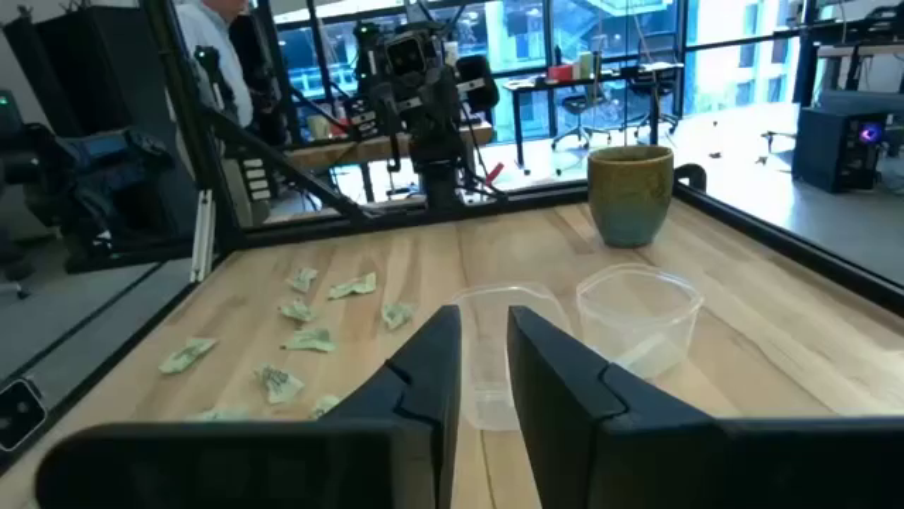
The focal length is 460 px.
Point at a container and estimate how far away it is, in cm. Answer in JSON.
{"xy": [639, 303], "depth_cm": 44.7}
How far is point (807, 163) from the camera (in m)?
3.101
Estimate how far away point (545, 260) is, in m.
0.573
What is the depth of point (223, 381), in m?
0.420
